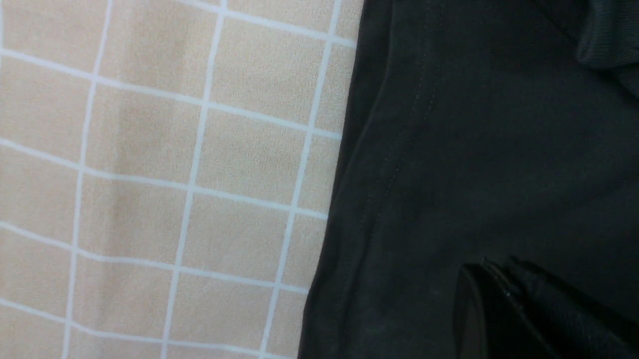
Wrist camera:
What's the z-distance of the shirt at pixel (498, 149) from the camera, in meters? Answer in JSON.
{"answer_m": 0.189}
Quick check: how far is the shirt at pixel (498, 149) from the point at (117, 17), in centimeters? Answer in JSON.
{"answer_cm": 16.7}
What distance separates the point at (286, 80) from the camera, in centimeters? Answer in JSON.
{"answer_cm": 19.2}
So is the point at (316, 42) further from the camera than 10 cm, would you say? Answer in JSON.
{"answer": true}
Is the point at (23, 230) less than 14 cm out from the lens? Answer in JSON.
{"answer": false}
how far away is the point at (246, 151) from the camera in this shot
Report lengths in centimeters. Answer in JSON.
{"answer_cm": 19.9}
